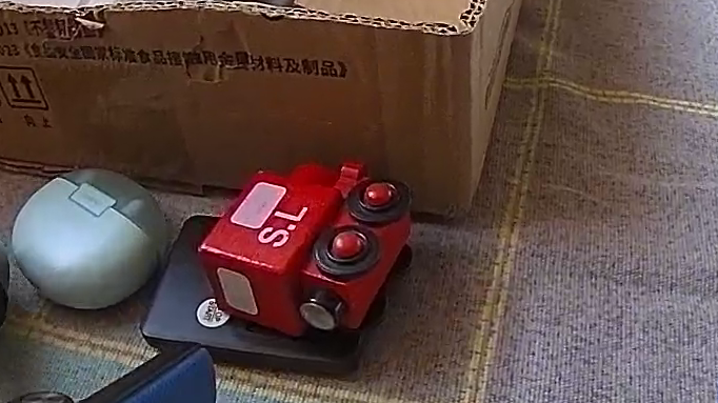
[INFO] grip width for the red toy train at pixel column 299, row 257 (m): 0.049
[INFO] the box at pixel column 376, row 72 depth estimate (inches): 8.7
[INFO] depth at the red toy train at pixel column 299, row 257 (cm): 20.7
